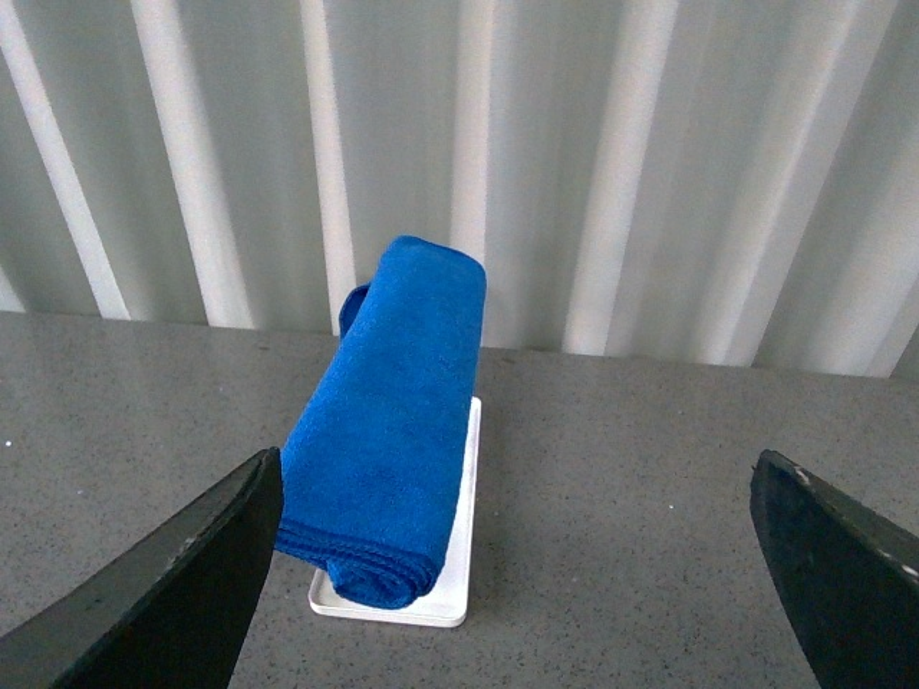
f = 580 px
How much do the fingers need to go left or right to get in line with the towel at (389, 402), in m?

0.050m left

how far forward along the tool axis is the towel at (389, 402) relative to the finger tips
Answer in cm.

20.4cm

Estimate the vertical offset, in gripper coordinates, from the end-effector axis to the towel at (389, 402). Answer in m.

0.127m down

